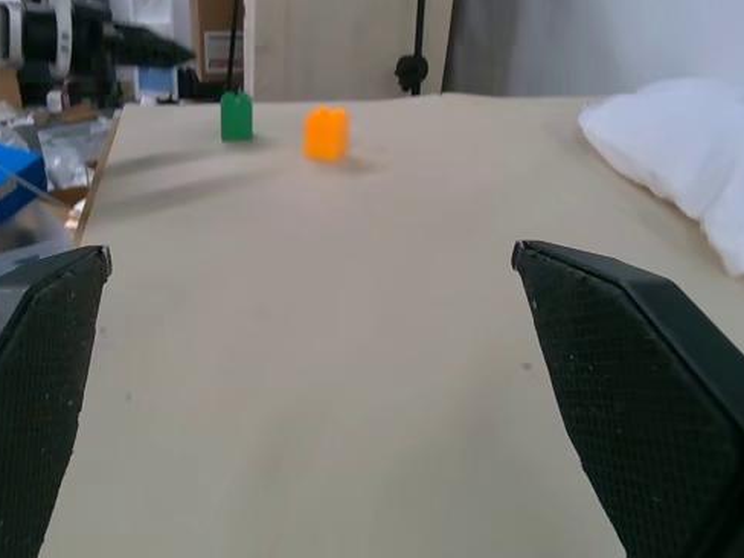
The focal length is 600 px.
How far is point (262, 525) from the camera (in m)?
0.217
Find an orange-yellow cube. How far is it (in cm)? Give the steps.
Location: (328, 125)
Edge pixels: (325, 160), (328, 108)
Size in pixels = √((328 − 325)² + (160 − 108)²) = 52 px
Actual size ≈ 4.6 cm
Depth = focal length × actual size ÷ size in pixels = 600 × 4.6 ÷ 52 = 53.1 cm
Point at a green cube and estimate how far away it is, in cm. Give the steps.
Location: (237, 102)
Edge pixels: (237, 93), (237, 141)
Size in pixels = 141 − 93 = 48 px
Actual size ≈ 4.6 cm
Depth = focal length × actual size ÷ size in pixels = 600 × 4.6 ÷ 48 = 57.5 cm
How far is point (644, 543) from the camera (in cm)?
6.9
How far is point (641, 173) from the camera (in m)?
0.503
